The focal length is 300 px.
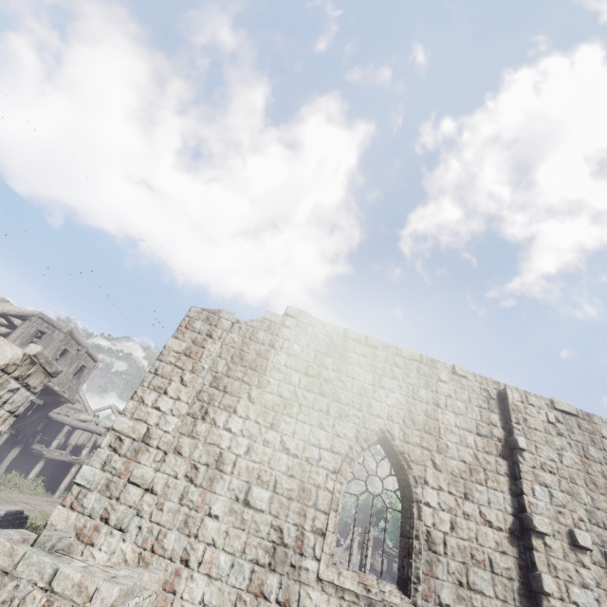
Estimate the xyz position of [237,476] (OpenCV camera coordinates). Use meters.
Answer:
(-1.49, 3.90, 6.84)

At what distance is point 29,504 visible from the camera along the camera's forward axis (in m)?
15.7

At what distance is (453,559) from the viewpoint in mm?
6594

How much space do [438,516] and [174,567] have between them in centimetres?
572

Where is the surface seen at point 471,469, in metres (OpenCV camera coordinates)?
(4.30, 4.23, 7.75)

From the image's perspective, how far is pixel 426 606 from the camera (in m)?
6.07

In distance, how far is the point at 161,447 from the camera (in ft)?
21.7

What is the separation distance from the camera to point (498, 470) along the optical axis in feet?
25.7

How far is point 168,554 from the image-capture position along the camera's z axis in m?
5.88

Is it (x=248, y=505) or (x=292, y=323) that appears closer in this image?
(x=248, y=505)

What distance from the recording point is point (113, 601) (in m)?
3.65

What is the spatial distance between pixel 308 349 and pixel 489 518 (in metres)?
5.94

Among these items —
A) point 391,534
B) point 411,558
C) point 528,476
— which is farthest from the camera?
point 391,534

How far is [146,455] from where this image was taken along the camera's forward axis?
651cm

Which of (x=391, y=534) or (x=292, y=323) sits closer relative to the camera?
(x=292, y=323)

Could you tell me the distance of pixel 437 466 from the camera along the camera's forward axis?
25.2ft

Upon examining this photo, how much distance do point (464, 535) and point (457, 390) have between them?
3.57 meters

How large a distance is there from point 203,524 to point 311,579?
7.93ft

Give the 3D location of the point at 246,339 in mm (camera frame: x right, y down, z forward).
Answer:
(-1678, 1040, 8875)

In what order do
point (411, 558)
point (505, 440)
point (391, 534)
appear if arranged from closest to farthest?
point (411, 558), point (505, 440), point (391, 534)

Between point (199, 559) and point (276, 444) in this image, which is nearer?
point (199, 559)

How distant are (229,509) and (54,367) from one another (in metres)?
6.79

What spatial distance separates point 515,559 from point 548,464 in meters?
2.52
